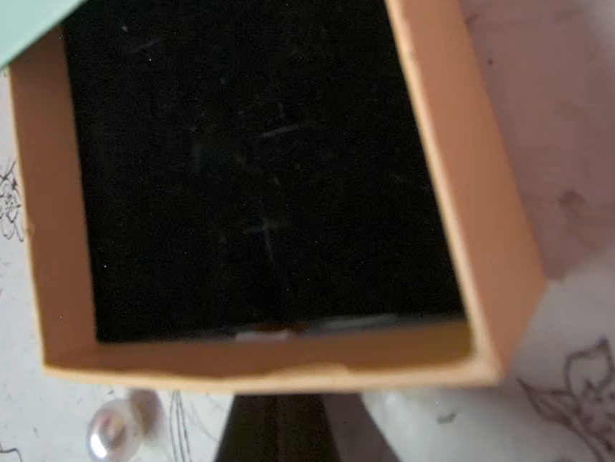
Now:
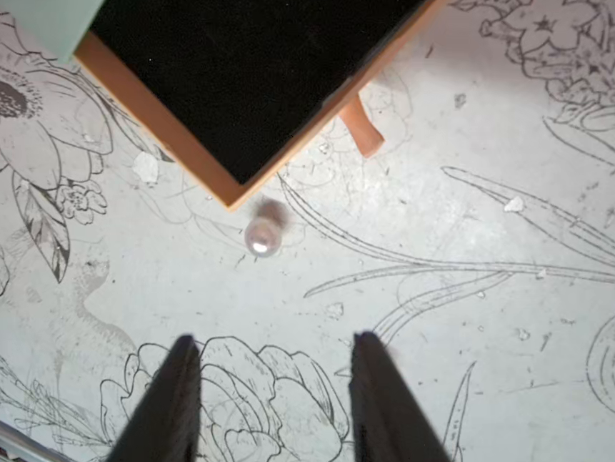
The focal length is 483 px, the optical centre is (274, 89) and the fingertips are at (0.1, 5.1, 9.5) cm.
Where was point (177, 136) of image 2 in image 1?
[58, 220]
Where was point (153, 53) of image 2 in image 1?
[94, 108]
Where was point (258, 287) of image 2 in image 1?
out of view
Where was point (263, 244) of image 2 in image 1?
[104, 447]
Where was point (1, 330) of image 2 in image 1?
out of view
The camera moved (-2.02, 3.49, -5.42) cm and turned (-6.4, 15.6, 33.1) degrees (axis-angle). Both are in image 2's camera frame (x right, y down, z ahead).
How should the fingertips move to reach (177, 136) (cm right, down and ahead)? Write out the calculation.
Match in image 1: (58, 220)
Lens distortion: small
With the camera's turn undone = (58, 220) rotated by (6.4, -15.6, -33.1) degrees = (7, 326)
Disparity in y = 326 - 136 = 190 px
Pixels from centre = 326 - 89 = 237 px
Depth = (focal length * move down - pixels from centre * move ahead) / disparity = (483 * 3.49 - 237 * (-5.42)) / 190 = (1685.67 - (-1284.54)) / 190 = 2970.21 / 190 = 15.6 cm
Right of the camera = (x - centre x) * depth / focal length = (177 - 274) * 15.6 / 483 = -3.1 cm
Down from the camera = (y - centre y) * depth / focal length = (136 - 89) * 15.6 / 483 = 1.5 cm
From the fingertips = (right, down, depth) - fingertips = (-3.1, 1.5, 15.6) - (0.1, 5.1, 9.5) = (-3.2, -3.6, 6.1) cm
If I closed now, would that point be between the fingertips? no
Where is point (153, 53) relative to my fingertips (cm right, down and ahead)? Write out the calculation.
Match in image 1: (94, 108)
Lens distortion: small
With the camera's turn undone = (94, 108) rotated by (6.4, -15.6, -33.1) degrees = (-34, 204)
Disparity in x = -34 - 153 = -187 px
Pixels from centre = -34 - 274 = -308 px
Depth = (focal length * move right - pixels from centre * move ahead) / disparity = (483 * (-2.02) - (-308) * (-5.42)) / (-187) = (-975.66 - 1669.36) / (-187) = -2645.02 / (-187) = 14.1 cm
Right of the camera = (x - centre x) * depth / focal length = (153 - 274) * 14.1 / 483 = -3.5 cm
Down from the camera = (y - centre y) * depth / focal length = (53 - 89) * 14.1 / 483 = -1.1 cm
From the fingertips = (right, down, depth) - fingertips = (-3.5, -1.1, 14.1) - (0.1, 5.1, 9.5) = (-3.6, -6.2, 4.6) cm
If I closed now, would that point be between the fingertips? no
